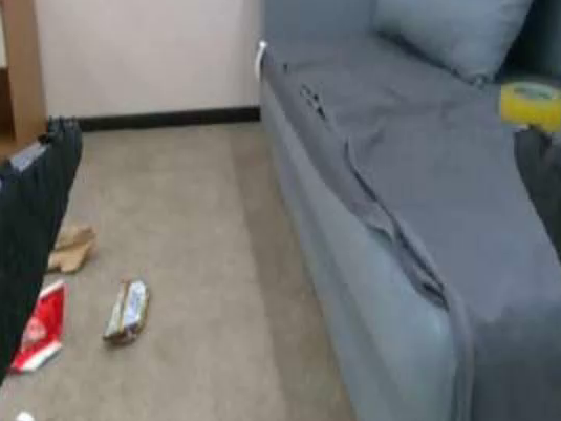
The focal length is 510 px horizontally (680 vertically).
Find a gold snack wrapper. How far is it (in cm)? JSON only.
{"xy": [125, 325], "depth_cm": 101.9}
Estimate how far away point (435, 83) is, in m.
1.196
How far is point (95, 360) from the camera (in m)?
0.975
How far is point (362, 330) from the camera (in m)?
0.774
